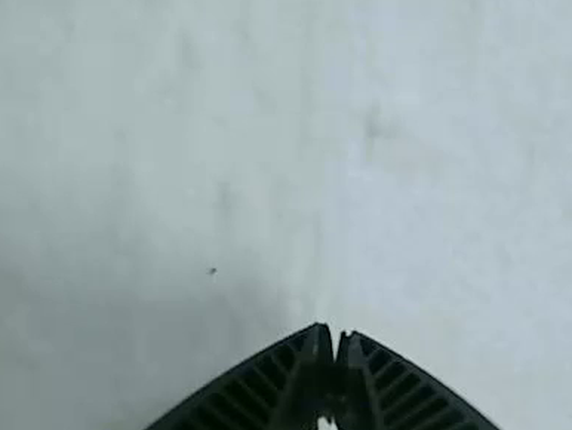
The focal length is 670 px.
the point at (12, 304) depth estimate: 137 mm
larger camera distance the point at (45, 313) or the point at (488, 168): the point at (488, 168)
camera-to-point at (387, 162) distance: 163 mm
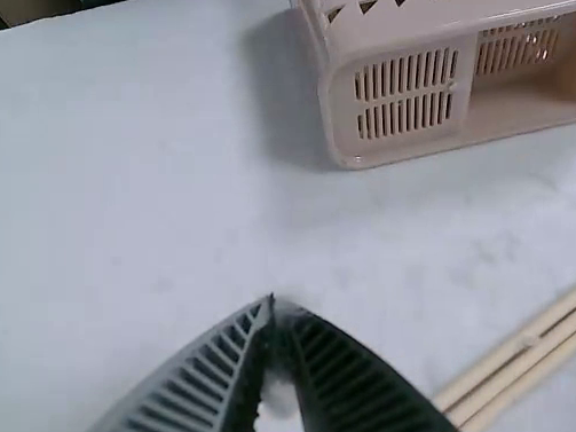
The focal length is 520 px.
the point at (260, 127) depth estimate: 283 mm
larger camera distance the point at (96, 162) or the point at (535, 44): the point at (96, 162)
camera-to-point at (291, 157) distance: 266 mm
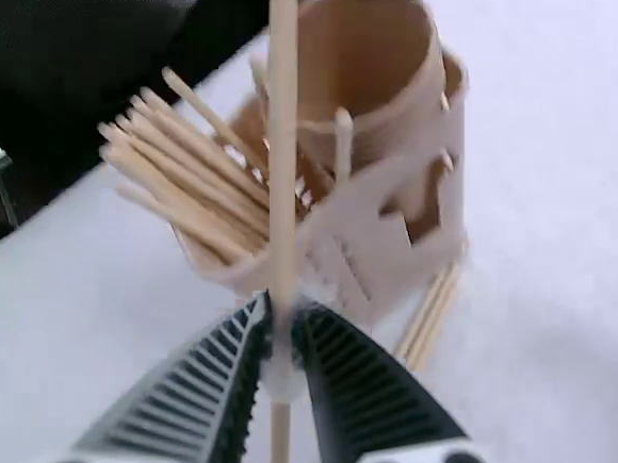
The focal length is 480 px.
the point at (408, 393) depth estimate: 94 mm
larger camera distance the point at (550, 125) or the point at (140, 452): the point at (550, 125)
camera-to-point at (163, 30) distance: 594 mm
